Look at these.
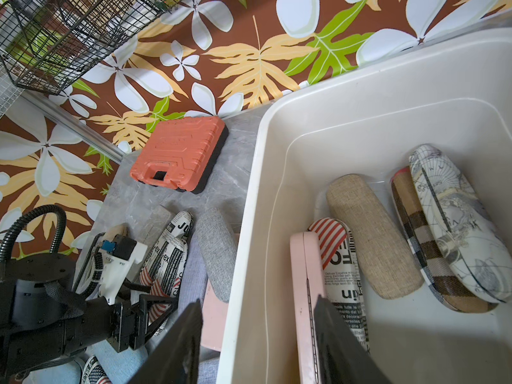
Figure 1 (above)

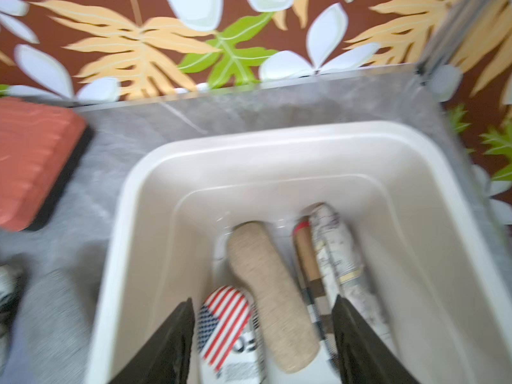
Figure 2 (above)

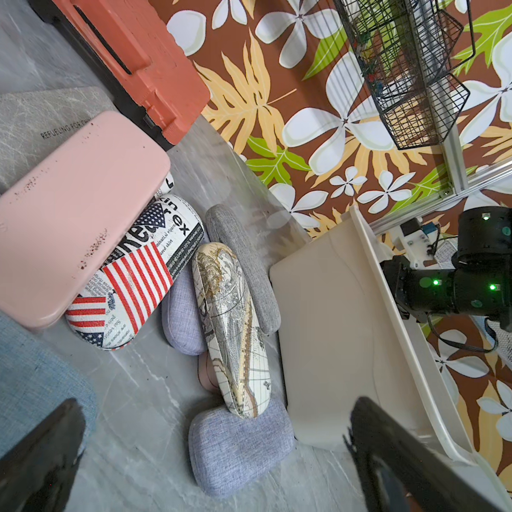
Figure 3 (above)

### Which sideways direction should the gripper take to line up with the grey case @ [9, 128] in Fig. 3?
left

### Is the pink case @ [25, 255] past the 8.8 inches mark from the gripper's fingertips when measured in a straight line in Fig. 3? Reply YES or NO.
NO

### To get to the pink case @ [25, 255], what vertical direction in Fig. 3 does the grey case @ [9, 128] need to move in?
down

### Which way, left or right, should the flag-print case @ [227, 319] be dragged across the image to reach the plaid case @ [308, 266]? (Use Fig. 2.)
right

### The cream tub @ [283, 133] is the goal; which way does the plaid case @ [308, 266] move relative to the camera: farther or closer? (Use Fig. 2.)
closer

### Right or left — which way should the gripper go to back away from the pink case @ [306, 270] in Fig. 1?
left

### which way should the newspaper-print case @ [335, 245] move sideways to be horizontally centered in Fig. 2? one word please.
left

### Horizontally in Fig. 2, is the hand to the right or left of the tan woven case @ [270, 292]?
left

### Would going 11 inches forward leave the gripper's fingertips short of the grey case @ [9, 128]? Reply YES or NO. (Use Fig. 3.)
NO

